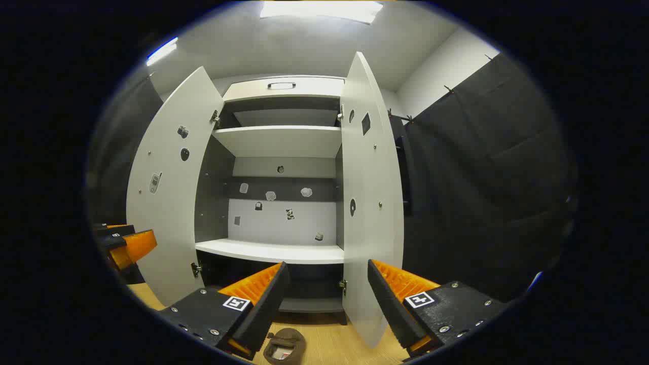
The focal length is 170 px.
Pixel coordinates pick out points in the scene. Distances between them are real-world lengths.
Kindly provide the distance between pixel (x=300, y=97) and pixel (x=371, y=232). ~0.594 meters.
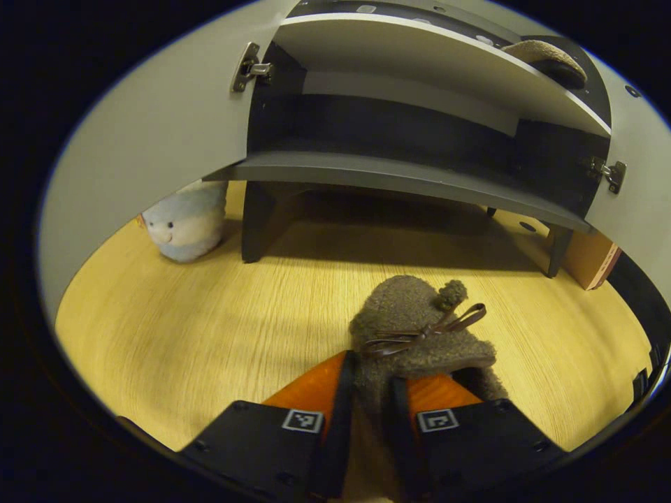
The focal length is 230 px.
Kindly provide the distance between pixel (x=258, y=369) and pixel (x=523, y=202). ~0.327 meters.
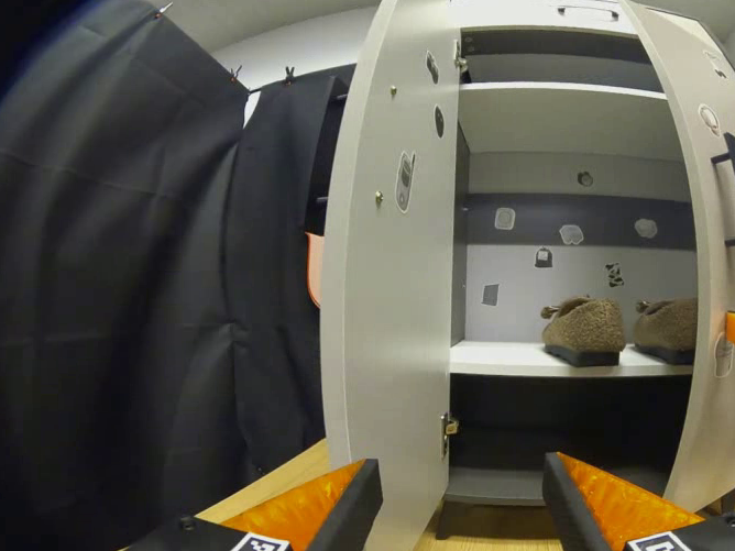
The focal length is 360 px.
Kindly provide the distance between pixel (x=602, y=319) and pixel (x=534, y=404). ~0.402 meters.
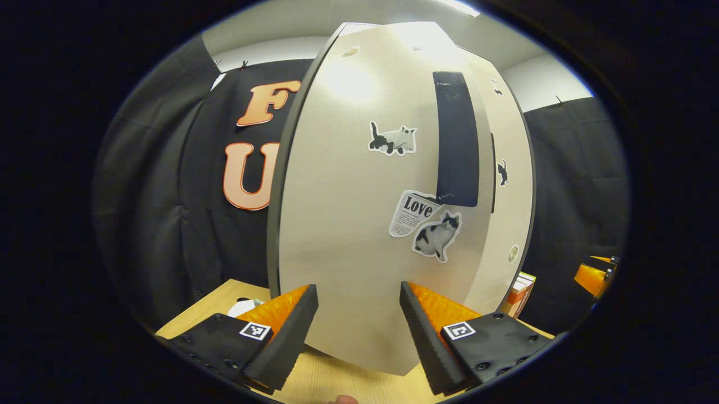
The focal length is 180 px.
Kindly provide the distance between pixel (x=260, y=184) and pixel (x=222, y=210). ~0.275 meters.
